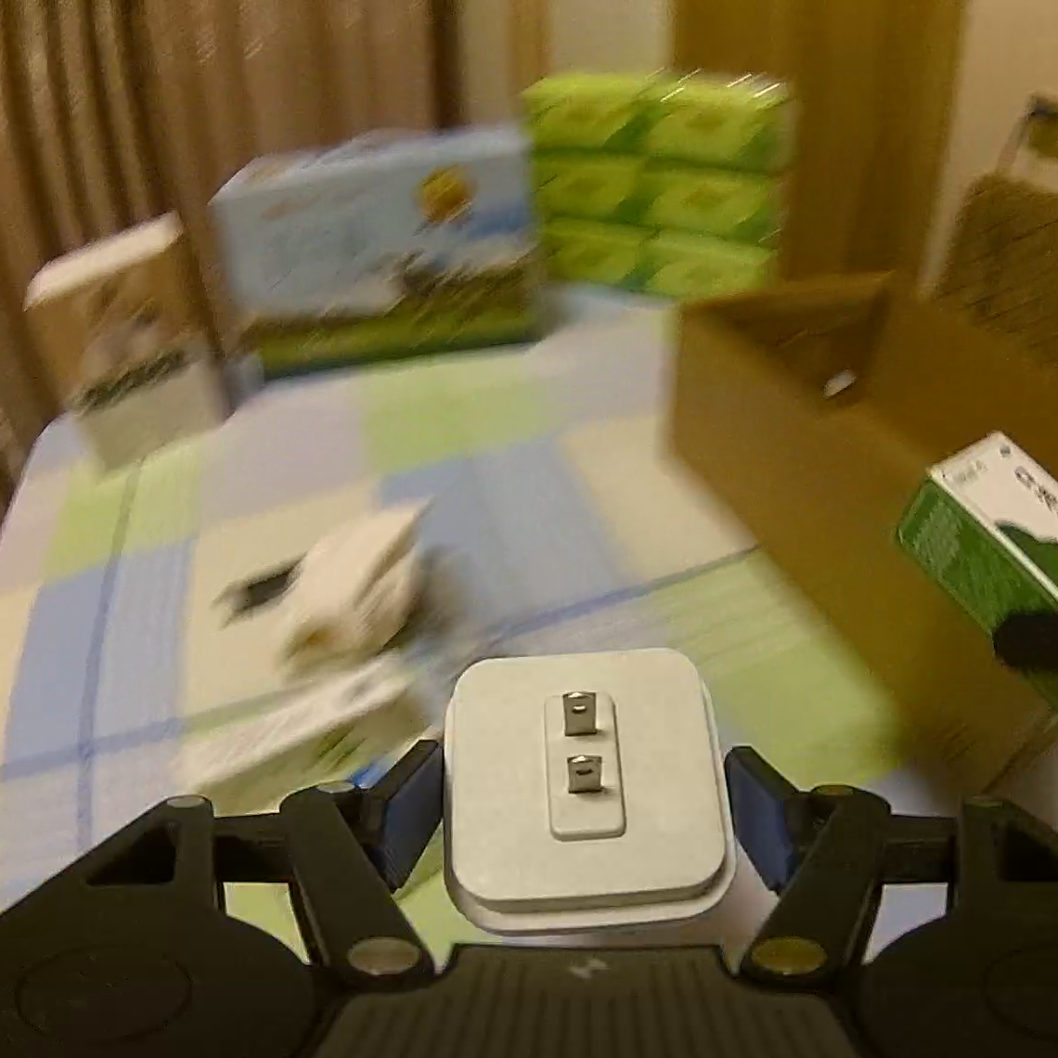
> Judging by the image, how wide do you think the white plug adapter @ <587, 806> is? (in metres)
0.055 metres
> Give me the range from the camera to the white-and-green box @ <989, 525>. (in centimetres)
18.8 centimetres
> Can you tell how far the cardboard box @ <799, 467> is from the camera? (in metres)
0.377 metres
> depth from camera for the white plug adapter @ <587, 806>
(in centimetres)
13.0 centimetres
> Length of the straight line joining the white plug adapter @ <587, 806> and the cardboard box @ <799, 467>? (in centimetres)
29.5 centimetres
